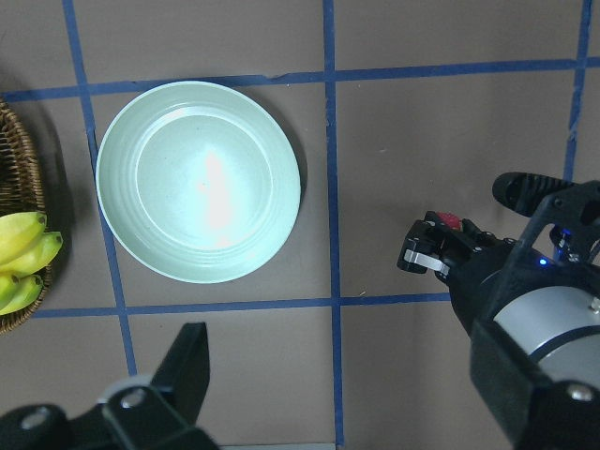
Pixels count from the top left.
What's the z-distance of the spot at pixel (368,23) from the camera? Tell me briefly.

Around 40.7 cm.

Let me know the depth of the spot at pixel (107,196). Tell me briefly.

That's 43.0 cm.

How much distance separates the camera from the spot at pixel (444,124)? Tell me briefly.

Its depth is about 43.1 cm.

What's the camera depth reading for the spot at pixel (422,52)? Tell me briefly.

Estimated at 41.3 cm.

Tell me the distance between the camera and the spot at pixel (577,157). Tell me briefly.

About 44.0 cm from the camera.

